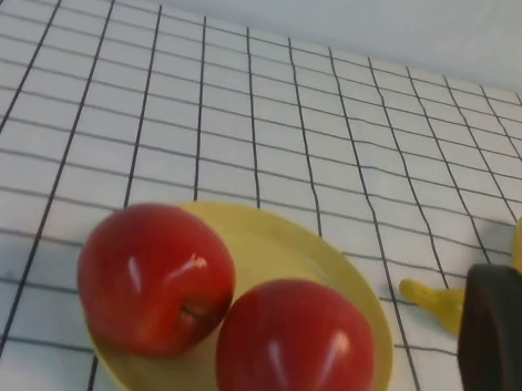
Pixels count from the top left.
Against the apple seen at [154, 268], is the yellow plate seen at [174, 390] down or up in the picture?
Down.

Is the width of the apple smaller than 170 millimeters?
Yes.

